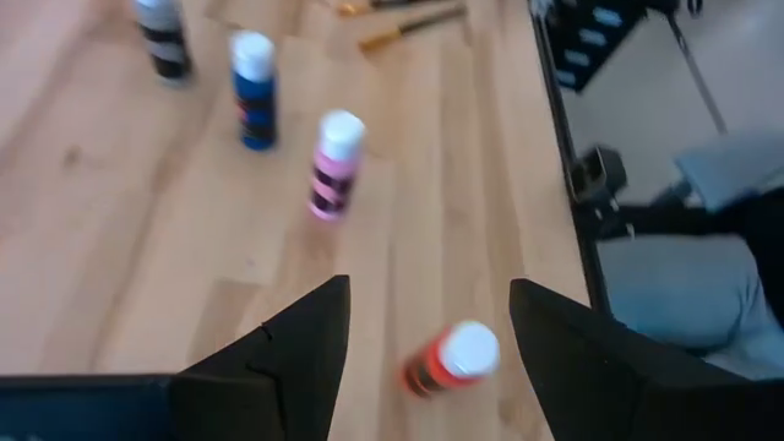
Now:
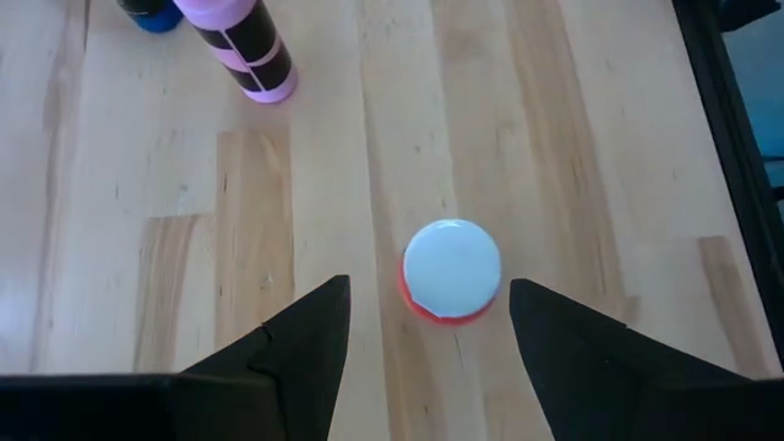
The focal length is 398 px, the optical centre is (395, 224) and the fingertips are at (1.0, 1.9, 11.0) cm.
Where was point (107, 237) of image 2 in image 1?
[181, 285]
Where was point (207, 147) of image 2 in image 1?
[275, 238]
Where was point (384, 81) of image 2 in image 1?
[405, 228]
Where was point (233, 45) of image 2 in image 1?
[332, 186]
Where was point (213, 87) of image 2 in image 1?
[288, 199]
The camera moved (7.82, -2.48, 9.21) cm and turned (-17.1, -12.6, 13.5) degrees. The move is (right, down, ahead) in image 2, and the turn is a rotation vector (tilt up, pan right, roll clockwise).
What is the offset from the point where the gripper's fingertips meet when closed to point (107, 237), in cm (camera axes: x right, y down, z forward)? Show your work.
In image 1: (181, 285)
Lens distortion: small
Corrected for the turn = (181, 285) rotated by (17.1, 12.6, -13.5) degrees = (290, 200)
Parallax in x = 290 − 107 = 183 px
Pixels from centre = 290 − 395 = -105 px
Depth = (focal length × move right − pixels from centre × move ahead) ÷ parallax = (398 × 7.82 − (-105) × 9.21) ÷ 183 = (3112.36 − (-967.05)) ÷ 183 = 4079.41 ÷ 183 = 22.3 cm
Right of the camera ≈ -16.4 cm
Down from the camera ≈ 0.7 cm
Offset = (right, down, depth) − fingertips = (-16.4, 0.7, 22.3) − (1.0, 1.9, 11.0) = (-17.4, -1.2, 11.3) cm
Between the fingers? no
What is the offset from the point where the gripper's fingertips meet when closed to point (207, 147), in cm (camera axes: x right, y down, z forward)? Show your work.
In image 1: (275, 238)
Lens distortion: small
Corrected for the turn = (275, 238) rotated by (17.1, 12.6, -13.5) degrees = (356, 137)
Parallax in x = 356 − 207 = 149 px
Pixels from centre = 356 − 395 = -39 px
Depth = (focal length × move right − pixels from centre × move ahead) ÷ parallax = (398 × 7.82 − (-39) × 9.21) ÷ 149 = (3112.36 − (-359.19)) ÷ 149 = 3471.55 ÷ 149 = 23.3 cm
Right of the camera = (x − centre x) × depth ÷ focal length = (207 − 395) × 23.3 ÷ 398 = -11.0 cm
Down from the camera = (y − centre y) × depth ÷ focal length = (147 − 224) × 23.3 ÷ 398 = -4.5 cm
Offset = (right, down, depth) − fingertips = (-11.0, -4.5, 23.3) − (1.0, 1.9, 11.0) = (-12.0, -6.4, 12.3) cm
Between the fingers? no
